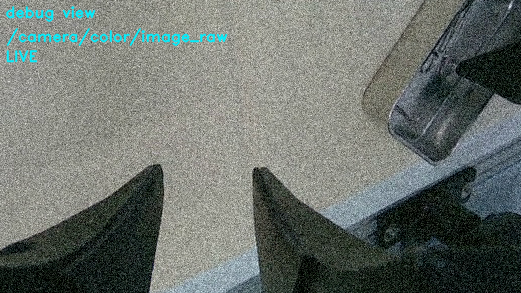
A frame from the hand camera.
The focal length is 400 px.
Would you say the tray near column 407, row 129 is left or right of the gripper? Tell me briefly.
Looks like right.
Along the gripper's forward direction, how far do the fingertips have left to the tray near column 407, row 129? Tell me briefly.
Roughly 229mm.
